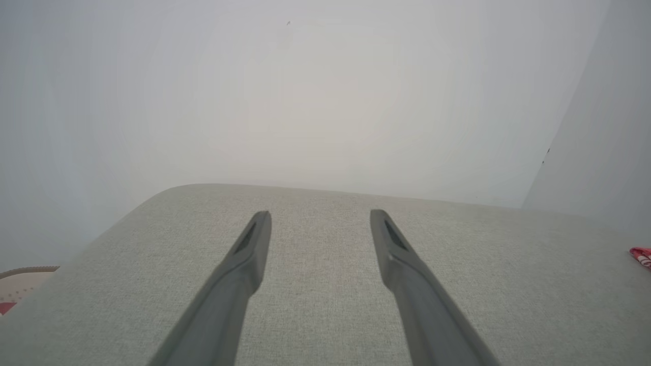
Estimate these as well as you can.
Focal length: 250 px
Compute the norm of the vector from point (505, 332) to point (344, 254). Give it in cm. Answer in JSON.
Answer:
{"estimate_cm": 19.9}
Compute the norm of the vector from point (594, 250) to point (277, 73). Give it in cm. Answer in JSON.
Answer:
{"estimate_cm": 72.4}
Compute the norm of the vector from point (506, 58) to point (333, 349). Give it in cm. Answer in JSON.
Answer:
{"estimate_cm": 73.8}
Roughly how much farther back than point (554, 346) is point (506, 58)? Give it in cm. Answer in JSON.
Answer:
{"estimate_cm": 33.7}
